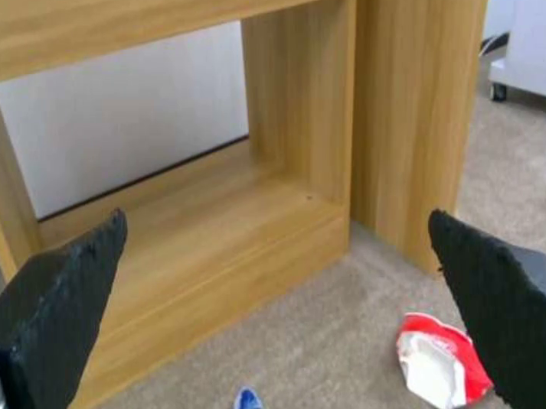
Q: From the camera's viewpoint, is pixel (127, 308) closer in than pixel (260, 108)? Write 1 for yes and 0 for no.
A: 1
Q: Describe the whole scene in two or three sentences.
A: A light wooden shelf unit with an open compartment stands on a greyish-beige carpet, with a pale surface visible behind it. A crumpled red-and-white item lies on the carpet to the right, and a small blue object shows at the bottom edge. Two dark gripper fingers reach in from the left and right sides.
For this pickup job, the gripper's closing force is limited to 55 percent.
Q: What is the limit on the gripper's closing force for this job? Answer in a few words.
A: 55 percent
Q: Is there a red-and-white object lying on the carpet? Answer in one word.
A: Yes
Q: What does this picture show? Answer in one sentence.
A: It shows a gripper's view of a wooden shelf unit on a carpeted floor, with a few small items lying in front of it.
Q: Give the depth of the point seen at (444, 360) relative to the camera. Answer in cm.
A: I'd say 53cm.
